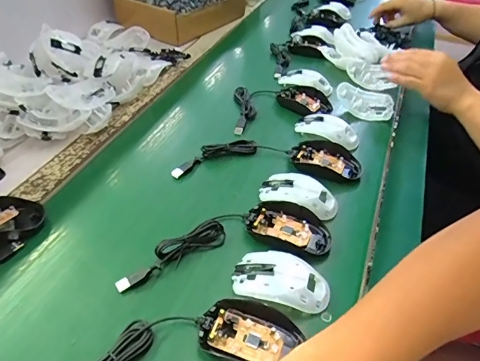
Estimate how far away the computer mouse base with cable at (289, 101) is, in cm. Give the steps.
Endpoints: (239, 109), (332, 107)
Physical size ≈ 16.4 cm
Apparent size = sqrt((332 - 239)^2 + (109 - 107)^2) = 93 px
Focal length ≈ 390 px
Depth = focal length * physical size / apparent size = 390 * 16.4 / 93 = 68.8 cm
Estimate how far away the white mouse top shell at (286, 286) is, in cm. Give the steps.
Endpoints: (234, 266), (330, 292)
Physical size ≈ 10.5 cm
Apparent size = sqrt((330 - 234)^2 + (292 - 266)^2) = 99 px
Depth = focal length * physical size / apparent size = 390 * 10.5 / 99 = 41.4 cm
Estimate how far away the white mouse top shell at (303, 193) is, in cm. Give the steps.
Endpoints: (261, 184), (338, 208)
Physical size ≈ 10.6 cm
Apparent size = sqrt((338 - 261)^2 + (208 - 184)^2) = 81 px
Depth = focal length * physical size / apparent size = 390 * 10.6 / 81 = 51.0 cm
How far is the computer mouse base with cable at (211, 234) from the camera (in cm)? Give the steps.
Endpoints: (114, 283), (330, 245)
Physical size ≈ 26.0 cm
Apparent size = sqrt((330 - 114)^2 + (283 - 245)^2) = 219 px
Depth = focal length * physical size / apparent size = 390 * 26.0 / 219 = 46.3 cm
